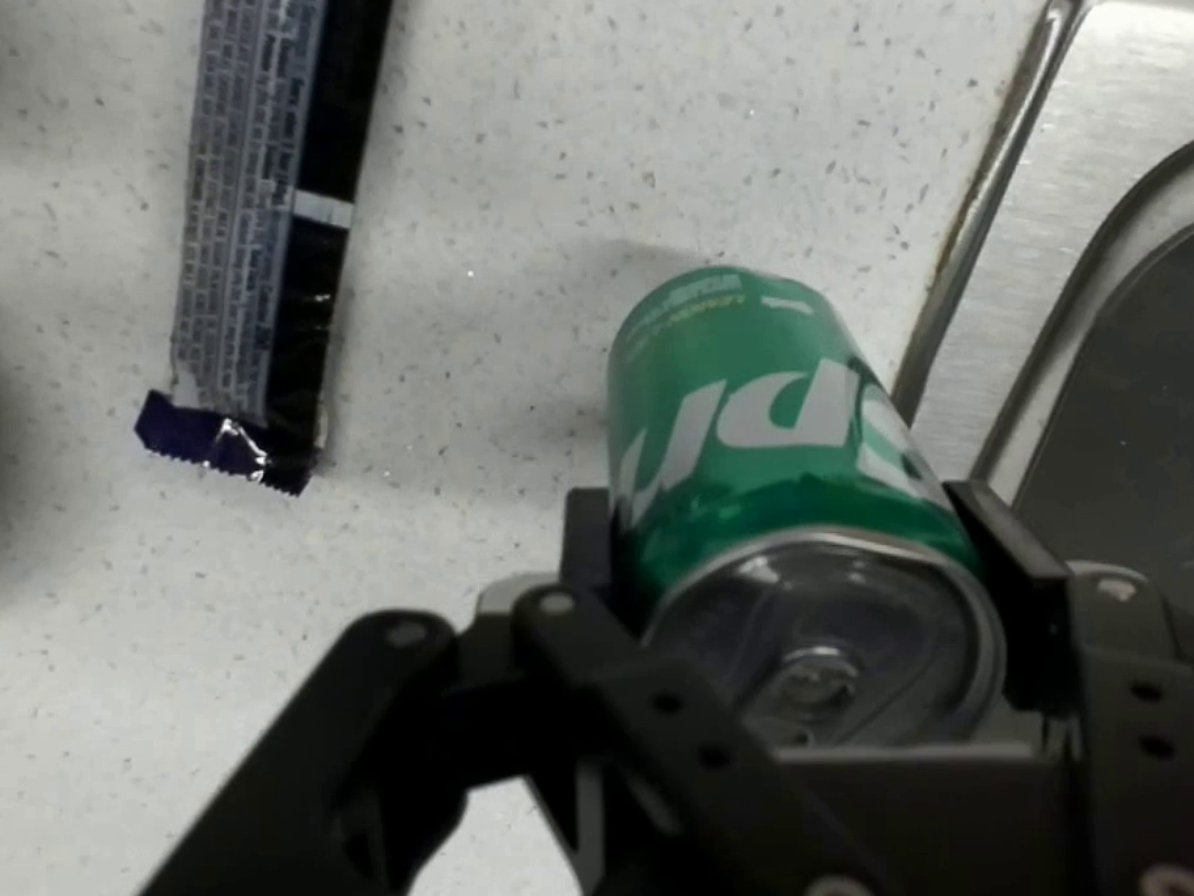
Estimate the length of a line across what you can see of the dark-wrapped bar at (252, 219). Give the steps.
True size ~ 3.6 cm
Edge pixels: (184, 208), (349, 235)
Size in pixels = sqrt((349 - 184)**2 + (235 - 208)**2) = 167 px
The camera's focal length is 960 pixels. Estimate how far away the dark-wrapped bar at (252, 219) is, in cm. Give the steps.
Depth = focal length * true size / size in pixels = 960 * 3.6 / 167 = 20.7 cm
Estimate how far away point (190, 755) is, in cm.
32.9
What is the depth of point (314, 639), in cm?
30.2
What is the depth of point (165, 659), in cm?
30.7
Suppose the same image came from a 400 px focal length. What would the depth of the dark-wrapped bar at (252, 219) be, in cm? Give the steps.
Depth = focal length * true size / size in pixels = 400 * 3.6 / 167 = 8.6 cm
